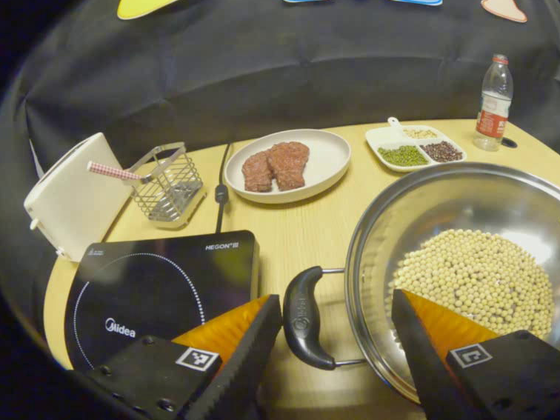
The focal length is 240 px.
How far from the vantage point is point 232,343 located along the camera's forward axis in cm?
9.5

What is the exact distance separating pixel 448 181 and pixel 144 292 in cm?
33.4

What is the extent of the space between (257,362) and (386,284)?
0.442 ft

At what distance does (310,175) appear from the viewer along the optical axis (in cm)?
38.7

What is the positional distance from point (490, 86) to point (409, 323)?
448 mm

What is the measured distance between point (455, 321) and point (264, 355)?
100 mm

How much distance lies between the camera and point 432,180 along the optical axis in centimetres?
19.2

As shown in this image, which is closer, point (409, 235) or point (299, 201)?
point (409, 235)

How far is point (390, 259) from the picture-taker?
19.3 cm

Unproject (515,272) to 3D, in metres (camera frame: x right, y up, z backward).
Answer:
(0.226, -0.080, -0.139)

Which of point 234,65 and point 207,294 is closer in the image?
point 207,294

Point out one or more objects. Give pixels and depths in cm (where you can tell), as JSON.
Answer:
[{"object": "wire utensil basket", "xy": [168, 187]}, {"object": "induction cooktop", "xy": [152, 288], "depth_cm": 20.1}]

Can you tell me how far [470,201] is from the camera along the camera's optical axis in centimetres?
19.6

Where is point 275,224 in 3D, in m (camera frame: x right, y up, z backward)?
(-0.007, -0.022, -0.323)

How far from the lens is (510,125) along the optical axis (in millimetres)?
359

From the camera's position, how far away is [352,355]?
0.167 m

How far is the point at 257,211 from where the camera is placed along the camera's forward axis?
1.158 ft
